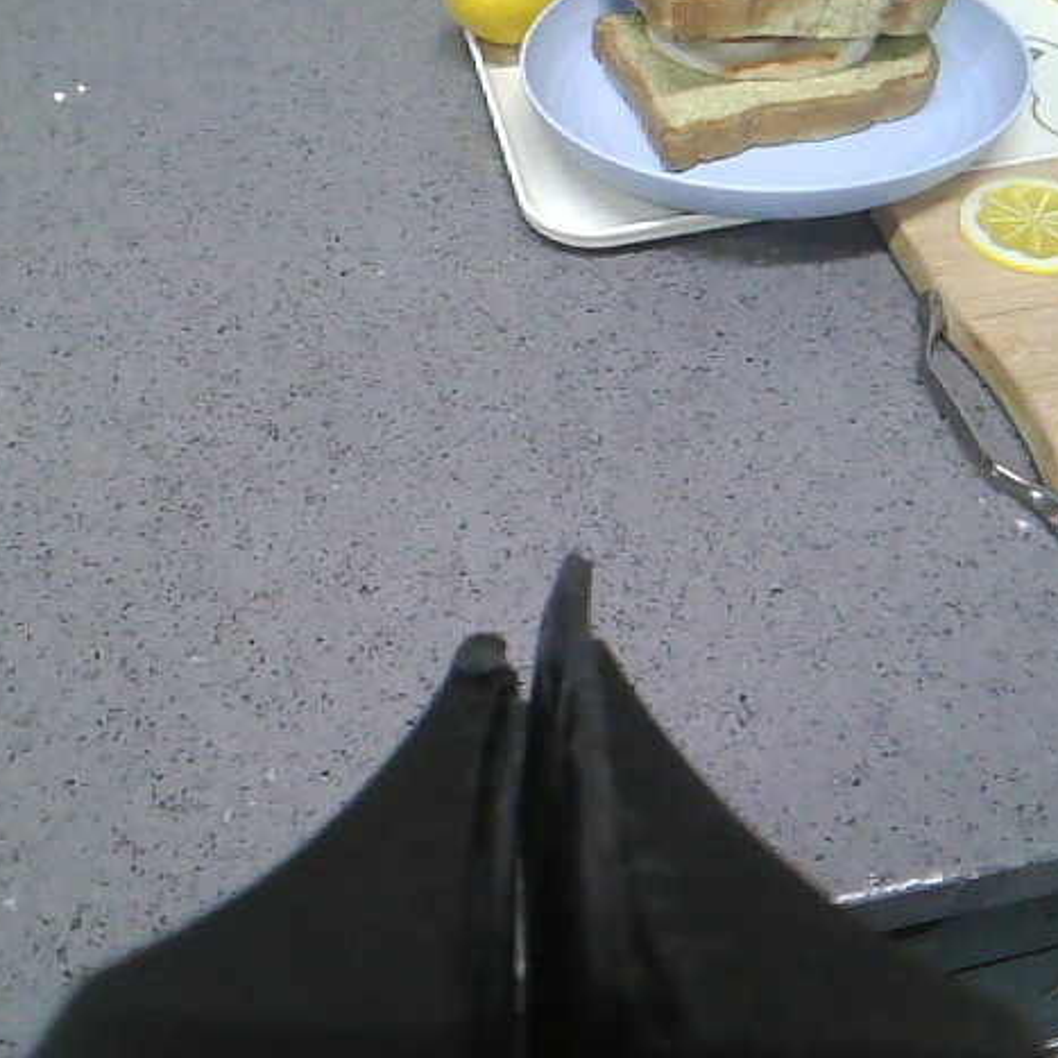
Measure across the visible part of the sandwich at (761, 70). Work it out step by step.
Real span ≈ 14.8 cm
Endpoints: (608, 70), (939, 70)
Apparent span = 939 − 608 = 331 px
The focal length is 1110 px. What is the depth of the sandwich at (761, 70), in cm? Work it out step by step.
Distance from the camera = focal length × real span / apparent span = 1110 × 14.8 / 331 = 49.6 cm
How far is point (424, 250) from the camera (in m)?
0.483
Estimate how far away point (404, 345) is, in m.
0.447
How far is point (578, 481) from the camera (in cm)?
40.0
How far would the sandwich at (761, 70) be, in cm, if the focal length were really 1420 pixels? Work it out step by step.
Distance from the camera = focal length × real span / apparent span = 1420 × 14.8 / 331 = 63.5 cm
